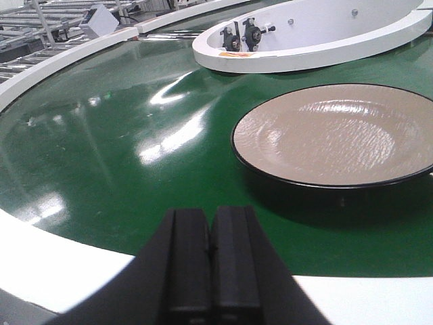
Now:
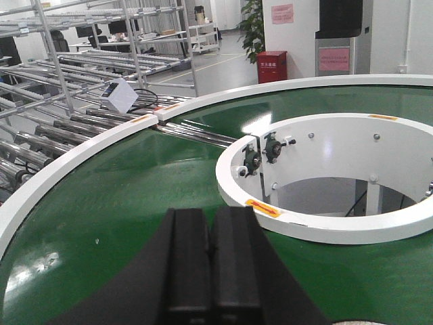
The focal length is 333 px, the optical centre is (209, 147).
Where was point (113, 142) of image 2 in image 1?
[92, 52]
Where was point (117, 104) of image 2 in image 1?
[98, 30]
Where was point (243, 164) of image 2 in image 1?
[222, 46]
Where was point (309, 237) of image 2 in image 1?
[280, 67]
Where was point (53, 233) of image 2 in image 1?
[38, 111]
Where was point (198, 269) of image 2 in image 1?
on the gripper
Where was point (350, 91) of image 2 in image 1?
out of view
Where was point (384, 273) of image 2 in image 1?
[349, 77]
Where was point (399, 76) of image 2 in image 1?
out of view
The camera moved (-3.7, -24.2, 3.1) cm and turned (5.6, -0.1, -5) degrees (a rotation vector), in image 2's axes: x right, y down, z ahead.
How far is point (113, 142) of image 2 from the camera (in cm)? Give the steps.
Same point in image 1: (92, 52)
Lens distortion: small
Corrected for the turn = (92, 52) rotated by (-5.6, 0.1, 5) degrees = (103, 77)
Shift in y = 77 − 142 = -65 px
Pixels from centre = 77 − 147 = -70 px
Depth = (focal length × move down − pixels from centre × move ahead) ÷ shift = (333 × (-24.2) − (-70) × 3.1) ÷ (-65) = (-8058.6 − (-217)) ÷ (-65) = -7841.6 ÷ (-65) = 120.6 cm
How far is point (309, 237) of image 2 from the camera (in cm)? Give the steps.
Same point in image 1: (280, 67)
Lens distortion: small
Corrected for the turn = (280, 67) rotated by (-5.6, 0.1, 5) degrees = (285, 107)
Shift in y = 107 − 237 = -130 px
Pixels from centre = 107 − 147 = -40 px
Depth = (focal length × move down − pixels from centre × move ahead) ÷ shift = (333 × (-24.2) − (-40) × 3.1) ÷ (-130) = (-8058.6 − (-124)) ÷ (-130) = -7934.6 ÷ (-130) = 61.0 cm
